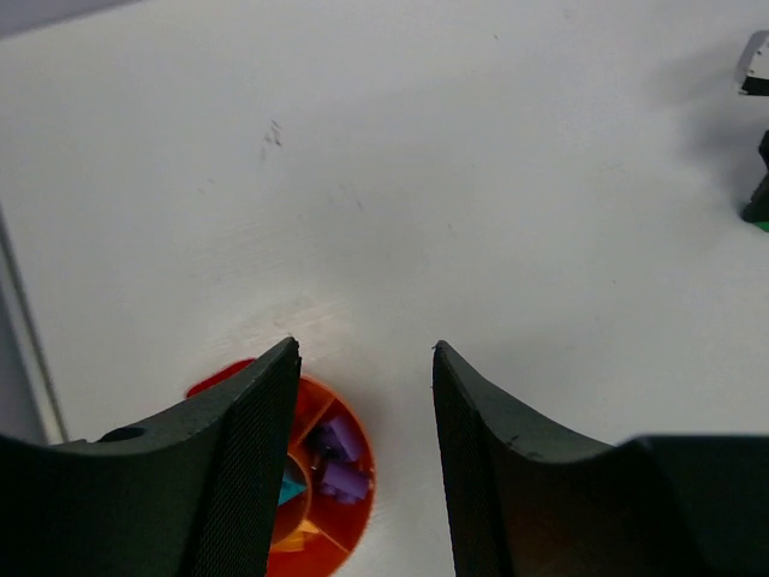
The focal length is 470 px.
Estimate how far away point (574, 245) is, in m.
0.44
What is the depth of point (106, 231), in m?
0.41
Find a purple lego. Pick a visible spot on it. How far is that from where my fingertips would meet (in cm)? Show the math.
Where the fingertips would meet: at (364, 347), depth ≈ 14.9 cm
Purple lego: at (345, 483), depth ≈ 31.9 cm
Ahead = object depth − fingertip depth = 31.9 − 14.9 = 17.0 cm
Right of the fingertips ≈ -2.0 cm
Down from the fingertips ≈ 11.3 cm
Distance = √(ahead² + right² + down²) = √(17.0² + (-2.0)² + 11.3²) = 20.5 cm
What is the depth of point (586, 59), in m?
0.47
